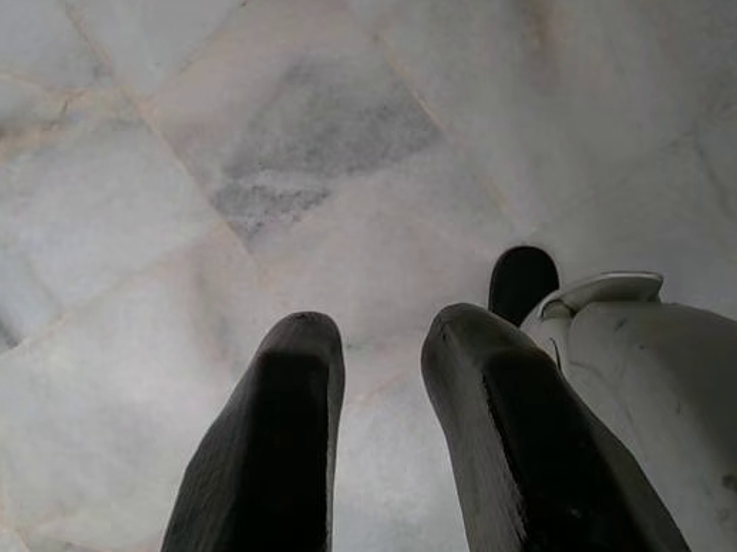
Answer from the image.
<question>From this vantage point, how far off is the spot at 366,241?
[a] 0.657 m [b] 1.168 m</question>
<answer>[a] 0.657 m</answer>
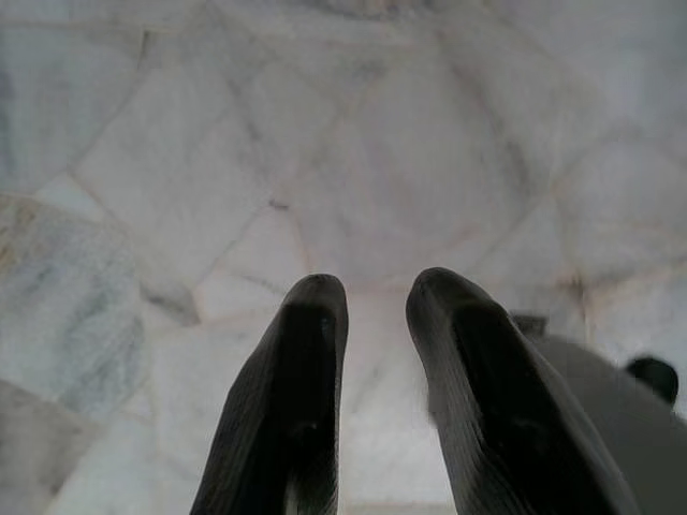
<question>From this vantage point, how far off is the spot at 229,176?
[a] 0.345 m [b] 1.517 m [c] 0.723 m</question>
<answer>[c] 0.723 m</answer>
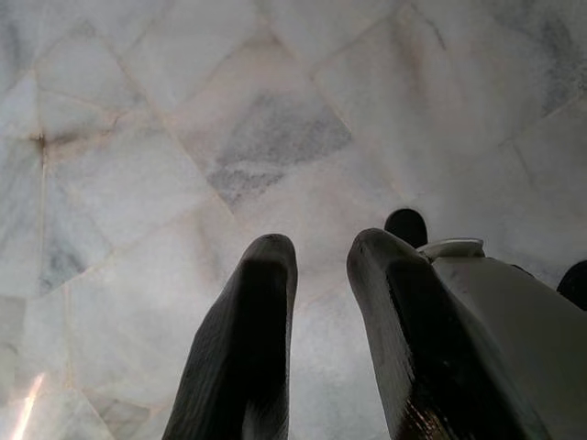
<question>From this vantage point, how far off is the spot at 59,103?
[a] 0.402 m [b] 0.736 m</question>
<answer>[b] 0.736 m</answer>
